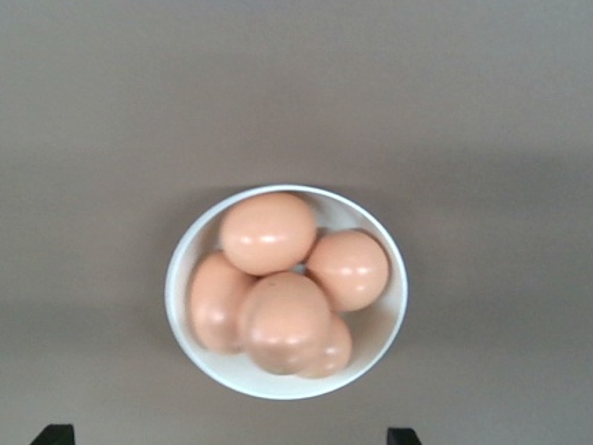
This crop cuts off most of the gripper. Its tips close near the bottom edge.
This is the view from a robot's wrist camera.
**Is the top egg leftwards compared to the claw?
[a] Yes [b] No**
b

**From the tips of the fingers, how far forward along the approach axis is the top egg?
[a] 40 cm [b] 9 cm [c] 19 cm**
b

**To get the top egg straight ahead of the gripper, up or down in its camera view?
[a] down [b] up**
b

